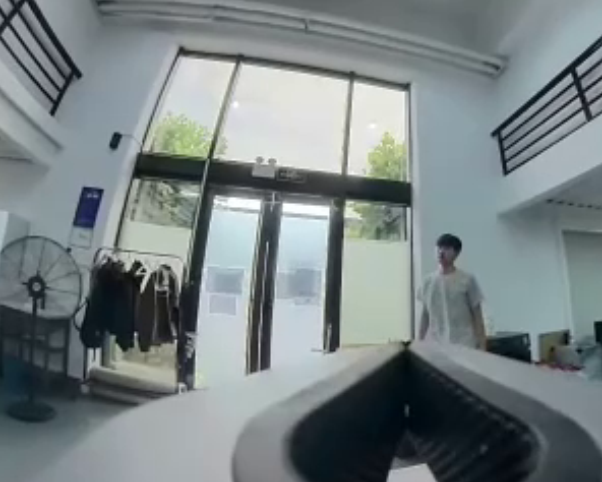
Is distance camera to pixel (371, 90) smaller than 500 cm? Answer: yep
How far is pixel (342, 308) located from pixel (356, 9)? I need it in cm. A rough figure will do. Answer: roughly 423 cm
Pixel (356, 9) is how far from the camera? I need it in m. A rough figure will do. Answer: Around 3.77 m.
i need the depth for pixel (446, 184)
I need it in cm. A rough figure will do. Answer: 353 cm, roughly.
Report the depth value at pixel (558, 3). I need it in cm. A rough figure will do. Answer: Maybe 218 cm.
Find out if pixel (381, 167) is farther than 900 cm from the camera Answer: nope
